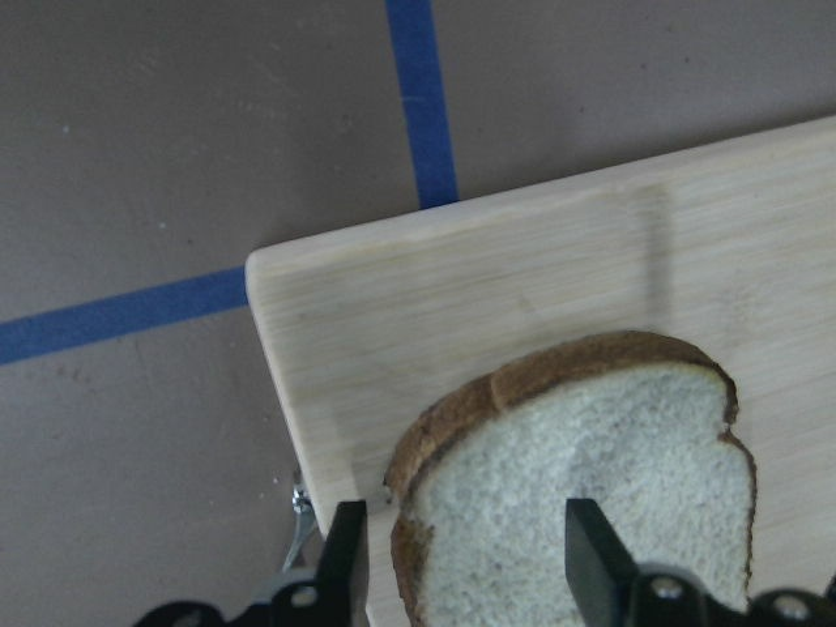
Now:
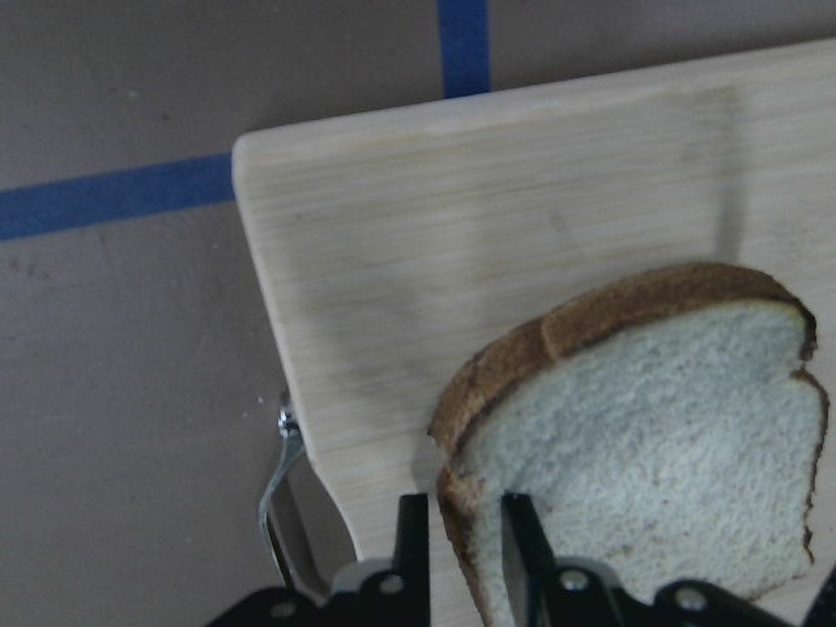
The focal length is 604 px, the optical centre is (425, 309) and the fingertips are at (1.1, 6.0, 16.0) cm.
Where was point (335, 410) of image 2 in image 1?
[342, 484]
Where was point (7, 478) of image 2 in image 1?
[47, 568]
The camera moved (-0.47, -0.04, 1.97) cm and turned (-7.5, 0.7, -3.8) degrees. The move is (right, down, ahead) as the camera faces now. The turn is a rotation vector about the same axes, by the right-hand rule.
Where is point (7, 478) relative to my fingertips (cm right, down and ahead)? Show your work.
Same point in image 1: (47, 568)
Lens distortion: small
With the camera's turn undone = (47, 568) rotated by (7.5, -0.7, 3.8) degrees = (40, 456)
Parallax in x = 40 - 7 = 33 px
Pixels from centre = 40 - 425 = -385 px
Depth = (focal length * move right - pixels from centre * move ahead) / parallax = (604 * (-0.47) - (-385) * 1.97) / 33 = (-283.88 - (-758.45)) / 33 = 474.57 / 33 = 14.4 cm
Right of the camera = (x - centre x) * depth / focal length = (7 - 425) * 14.4 / 604 = -10.0 cm
Down from the camera = (y - centre y) * depth / focal length = (478 - 309) * 14.4 / 604 = 4.0 cm
Offset = (right, down, depth) - fingertips = (-10.0, 4.0, 14.4) - (1.1, 6.0, 16.0) = (-11.1, -2.0, -1.6) cm
If I closed now, would that point be between the fingertips? no
